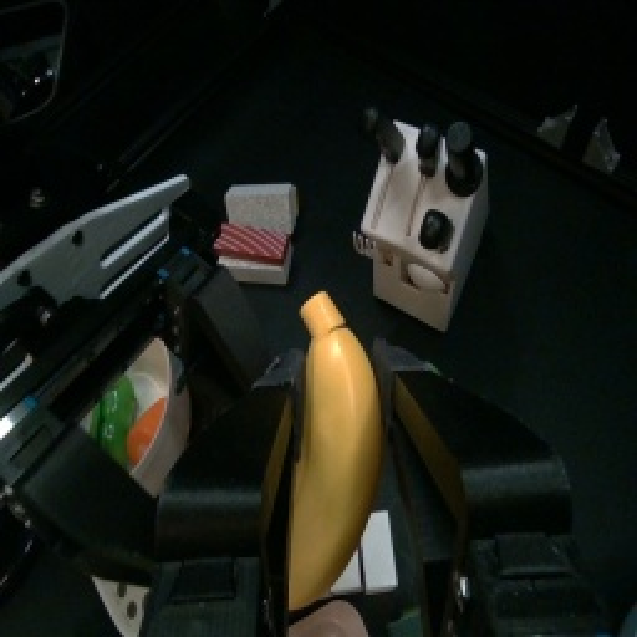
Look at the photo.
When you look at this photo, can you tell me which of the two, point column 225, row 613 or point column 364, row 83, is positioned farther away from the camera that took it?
point column 364, row 83
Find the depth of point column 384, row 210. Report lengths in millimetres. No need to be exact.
283
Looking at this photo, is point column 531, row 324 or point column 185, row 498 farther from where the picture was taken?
point column 531, row 324
